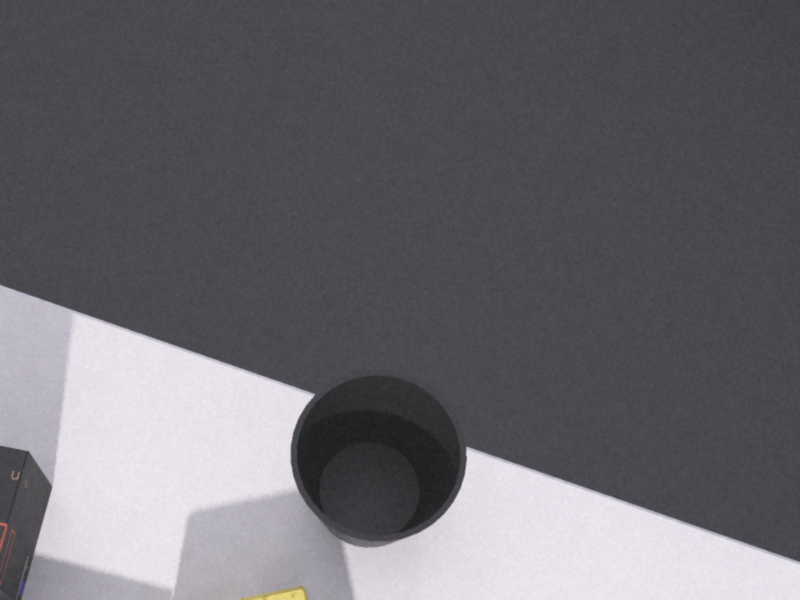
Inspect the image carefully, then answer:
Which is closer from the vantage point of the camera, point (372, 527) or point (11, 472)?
point (11, 472)

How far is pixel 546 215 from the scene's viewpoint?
1562 millimetres

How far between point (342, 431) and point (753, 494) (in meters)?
0.866

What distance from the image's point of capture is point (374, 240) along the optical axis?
60.43 inches

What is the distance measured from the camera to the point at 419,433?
701 millimetres

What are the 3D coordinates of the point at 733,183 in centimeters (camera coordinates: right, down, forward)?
(38.1, -13.3, 159.5)

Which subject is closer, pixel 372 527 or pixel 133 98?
pixel 372 527

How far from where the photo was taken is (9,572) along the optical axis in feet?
2.153

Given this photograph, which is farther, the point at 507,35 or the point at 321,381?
the point at 507,35

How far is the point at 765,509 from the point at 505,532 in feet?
2.664

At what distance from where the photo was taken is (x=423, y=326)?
4.934 feet

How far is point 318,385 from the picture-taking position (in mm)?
1471

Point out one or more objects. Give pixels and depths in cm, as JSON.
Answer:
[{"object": "cup", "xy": [378, 457], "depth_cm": 73.0}]

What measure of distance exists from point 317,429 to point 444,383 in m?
0.806

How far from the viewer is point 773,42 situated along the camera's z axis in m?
1.667

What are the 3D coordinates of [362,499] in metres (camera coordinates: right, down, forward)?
(-0.019, 0.103, 0.722)

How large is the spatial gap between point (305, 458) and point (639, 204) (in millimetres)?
973

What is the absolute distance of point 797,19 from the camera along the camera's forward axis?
5.516ft
